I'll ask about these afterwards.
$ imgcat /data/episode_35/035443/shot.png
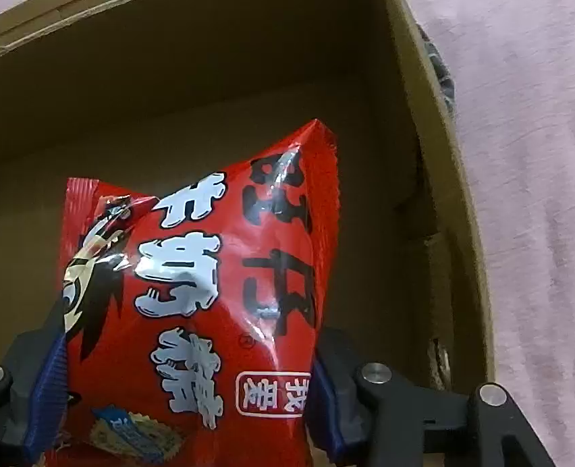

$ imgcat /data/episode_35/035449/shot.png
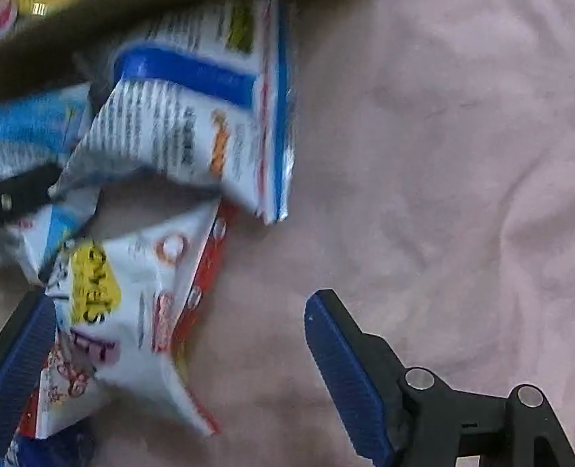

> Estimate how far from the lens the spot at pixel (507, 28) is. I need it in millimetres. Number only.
152
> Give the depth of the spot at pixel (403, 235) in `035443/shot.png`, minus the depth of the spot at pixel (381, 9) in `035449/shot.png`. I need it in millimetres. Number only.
29
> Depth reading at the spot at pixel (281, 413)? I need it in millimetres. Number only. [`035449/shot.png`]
161
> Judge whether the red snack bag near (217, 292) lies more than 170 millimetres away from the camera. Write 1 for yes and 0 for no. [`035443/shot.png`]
0
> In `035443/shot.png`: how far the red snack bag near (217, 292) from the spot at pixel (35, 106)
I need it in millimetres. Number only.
165
